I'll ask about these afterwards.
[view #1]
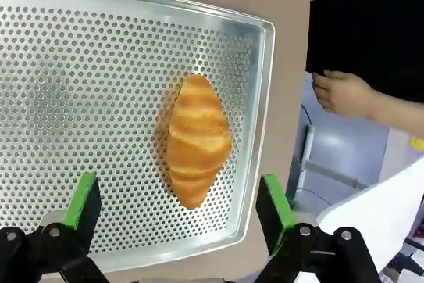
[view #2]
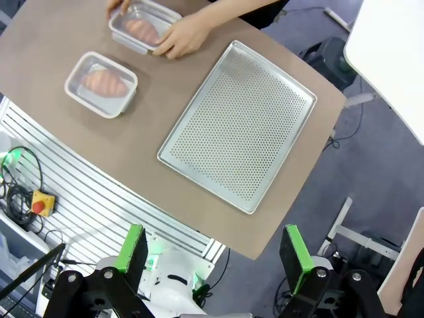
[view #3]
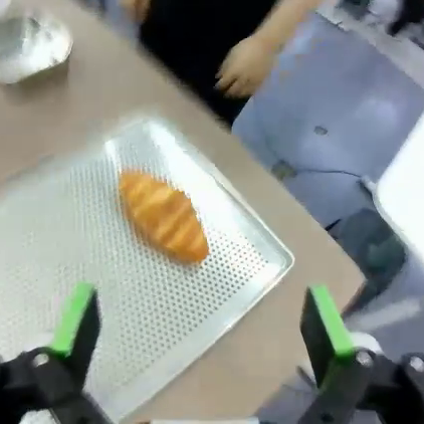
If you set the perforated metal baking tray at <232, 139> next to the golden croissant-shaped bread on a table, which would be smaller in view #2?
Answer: the golden croissant-shaped bread
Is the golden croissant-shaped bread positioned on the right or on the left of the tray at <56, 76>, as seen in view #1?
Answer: right
